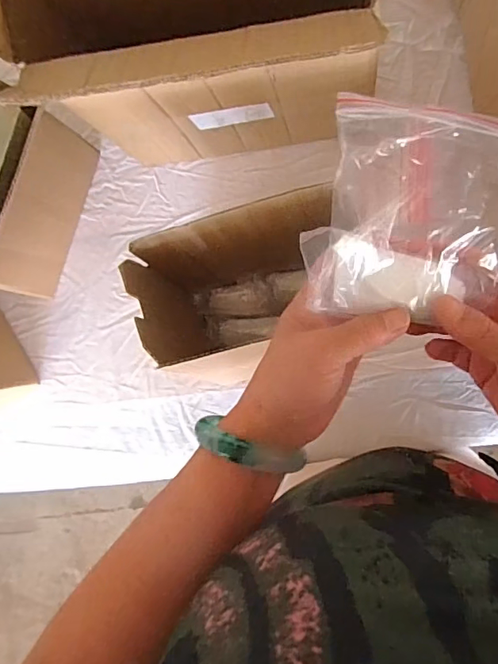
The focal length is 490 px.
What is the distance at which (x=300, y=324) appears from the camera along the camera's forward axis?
11.54 inches

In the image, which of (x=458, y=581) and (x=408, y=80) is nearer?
(x=458, y=581)

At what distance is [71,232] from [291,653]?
26.45 inches

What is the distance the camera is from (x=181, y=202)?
72.1 centimetres

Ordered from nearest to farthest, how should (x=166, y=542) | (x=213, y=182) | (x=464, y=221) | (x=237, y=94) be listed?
(x=464, y=221) → (x=166, y=542) → (x=237, y=94) → (x=213, y=182)

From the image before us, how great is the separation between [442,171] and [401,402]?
44.5 cm

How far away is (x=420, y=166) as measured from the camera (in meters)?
0.26

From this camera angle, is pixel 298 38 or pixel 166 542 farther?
pixel 298 38

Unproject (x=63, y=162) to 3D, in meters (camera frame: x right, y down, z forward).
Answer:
(-0.244, -0.230, 0.668)

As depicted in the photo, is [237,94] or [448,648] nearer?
[448,648]

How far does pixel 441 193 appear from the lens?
262 millimetres

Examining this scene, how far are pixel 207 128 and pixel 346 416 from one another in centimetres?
41.6

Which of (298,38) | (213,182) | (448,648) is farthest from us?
(213,182)

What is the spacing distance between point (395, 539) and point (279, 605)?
61 millimetres

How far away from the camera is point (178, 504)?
1.000 ft

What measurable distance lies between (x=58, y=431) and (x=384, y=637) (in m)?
0.66

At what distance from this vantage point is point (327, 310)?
0.28 m

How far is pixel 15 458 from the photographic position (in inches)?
31.24

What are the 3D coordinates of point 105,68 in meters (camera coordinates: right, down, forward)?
(-0.121, -0.227, 0.417)

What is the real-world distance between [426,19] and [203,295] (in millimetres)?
507

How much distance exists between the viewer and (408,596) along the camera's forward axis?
0.21 metres

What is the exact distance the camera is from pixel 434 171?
259mm

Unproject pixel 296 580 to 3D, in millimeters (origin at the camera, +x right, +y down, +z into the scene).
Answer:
(23, 109, 225)
